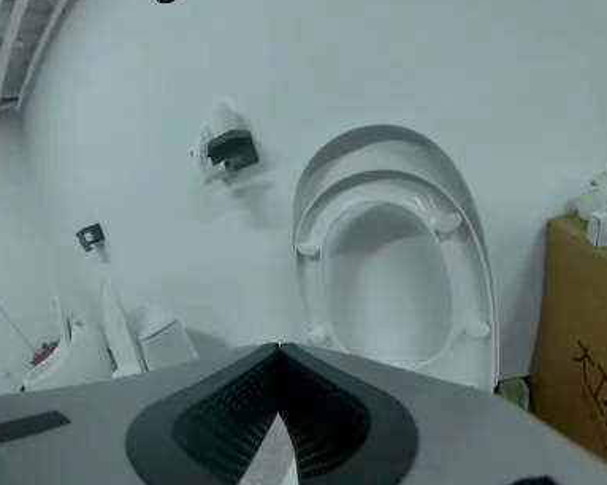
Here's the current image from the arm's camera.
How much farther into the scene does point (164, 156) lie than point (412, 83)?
29.8 cm
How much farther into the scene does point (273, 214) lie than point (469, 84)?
27.9 cm
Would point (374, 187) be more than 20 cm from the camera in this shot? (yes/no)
yes
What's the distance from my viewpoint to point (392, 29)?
42.2 cm
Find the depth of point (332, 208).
40.4 cm
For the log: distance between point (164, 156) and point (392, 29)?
81.4 cm
